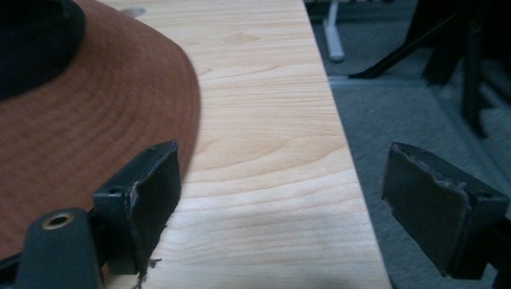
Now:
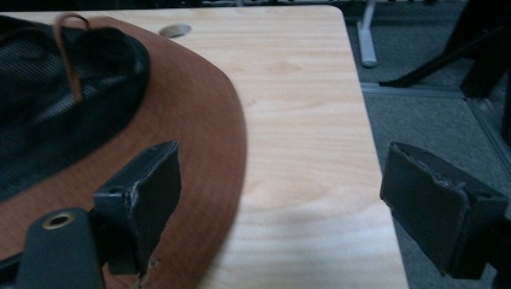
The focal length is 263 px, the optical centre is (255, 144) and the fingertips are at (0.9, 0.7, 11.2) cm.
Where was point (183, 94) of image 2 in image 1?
[129, 60]
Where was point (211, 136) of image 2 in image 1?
[161, 101]
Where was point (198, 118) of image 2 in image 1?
[146, 84]
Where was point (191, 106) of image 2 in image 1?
[138, 72]
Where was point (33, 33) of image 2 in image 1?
out of view
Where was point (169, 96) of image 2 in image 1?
[111, 60]
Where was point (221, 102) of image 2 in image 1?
[172, 70]
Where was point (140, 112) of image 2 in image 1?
[71, 69]
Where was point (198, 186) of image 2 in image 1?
[142, 145]
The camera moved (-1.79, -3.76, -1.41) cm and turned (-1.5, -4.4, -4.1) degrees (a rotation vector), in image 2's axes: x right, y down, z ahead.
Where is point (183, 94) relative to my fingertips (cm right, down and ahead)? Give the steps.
In image 1: (129, 60)
Lens distortion: small
Corrected for the turn = (129, 60) rotated by (1.5, 4.4, 4.1) degrees = (158, 47)
Disparity in y = 47 - 94 = -47 px
Pixels from centre = 47 - 144 = -97 px
Depth = (focal length × move down - pixels from centre × move ahead) / disparity = (263 × (-3.76) - (-97) × (-1.41)) / (-47) = (-988.88 - 136.77) / (-47) = -1125.65 / (-47) = 24.0 cm
Right of the camera = (x - centre x) × depth / focal length = (183 - 255) × 24.0 / 263 = -6.6 cm
Down from the camera = (y - centre y) × depth / focal length = (94 - 144) × 24.0 / 263 = -4.6 cm
From the fingertips = (right, down, depth) - fingertips = (-6.6, -4.6, 24.0) - (0.9, 0.7, 11.2) = (-7.5, -5.3, 12.8) cm
Between the fingers? no
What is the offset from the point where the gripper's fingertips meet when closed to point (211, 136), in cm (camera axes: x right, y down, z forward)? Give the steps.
In image 1: (161, 101)
Lens distortion: small
Corrected for the turn = (161, 101) rotated by (1.5, 4.4, 4.1) degrees = (186, 89)
Disparity in y = 89 - 136 = -47 px
Pixels from centre = 89 - 144 = -55 px
Depth = (focal length × move down - pixels from centre × move ahead) / disparity = (263 × (-3.76) - (-55) × (-1.41)) / (-47) = (-988.88 - 77.55) / (-47) = -1066.43 / (-47) = 22.7 cm
Right of the camera = (x - centre x) × depth / focal length = (211 - 255) × 22.7 / 263 = -3.8 cm
Down from the camera = (y - centre y) × depth / focal length = (136 - 144) × 22.7 / 263 = -0.7 cm
From the fingertips = (right, down, depth) - fingertips = (-3.8, -0.7, 22.7) - (0.9, 0.7, 11.2) = (-4.7, -1.4, 11.5) cm
Between the fingers? no
